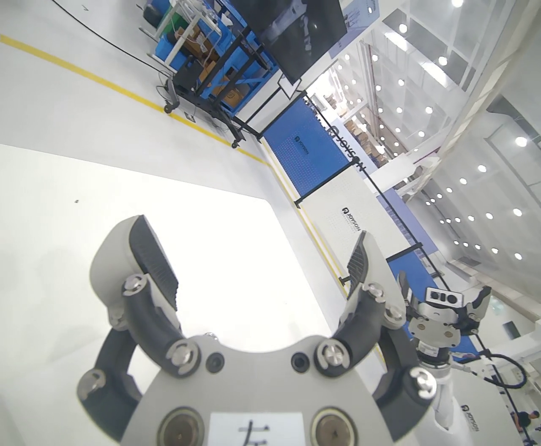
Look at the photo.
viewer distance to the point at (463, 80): 4.39 meters
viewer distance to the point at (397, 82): 5.56 meters
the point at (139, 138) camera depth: 1.40 meters
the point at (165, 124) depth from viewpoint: 1.72 meters
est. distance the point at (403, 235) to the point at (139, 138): 3.13 meters
